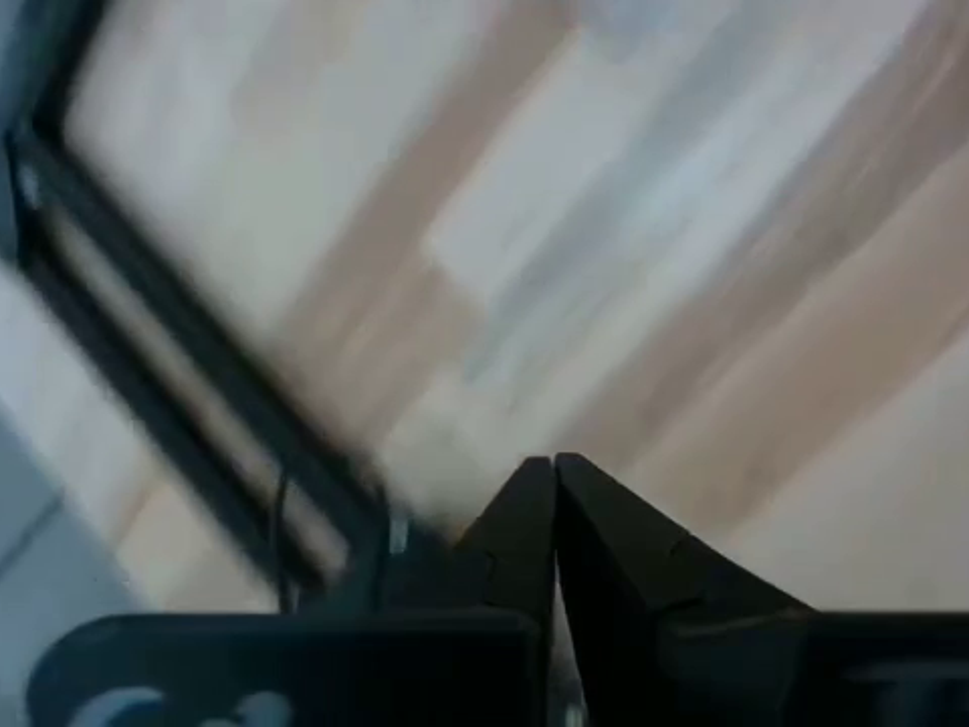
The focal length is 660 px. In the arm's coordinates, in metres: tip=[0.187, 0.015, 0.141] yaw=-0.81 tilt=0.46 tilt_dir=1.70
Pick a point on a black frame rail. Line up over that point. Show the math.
Black frame rail: pixel (29, 178)
Where the gripper would land: (670, 387)
Error right in the picture ≈ -0.347 m
Error up in the picture ≈ 0.107 m
Picture right, in the arm's axes = (cos(yaw), sin(yaw)) = (cos(-0.81), sin(-0.81)) = (0.689, -0.724)
Picture up, in the arm's axes = (-sin(yaw), cos(yaw)) = (0.724, 0.689)
Move = error right · picture right + error up · picture up = -0.347 · (0.689, -0.724) + 0.107 · (0.724, 0.689) = (-0.162, 0.325) m
Target = tip + move = (0.187, 0.015) + (-0.162, 0.325) = (0.025, 0.340) m
Length of the move = √((-0.162)² + 0.325²) = 0.363 m
Lined up already (within 0.02 m)? 0.363 ≥ 0.02, so no
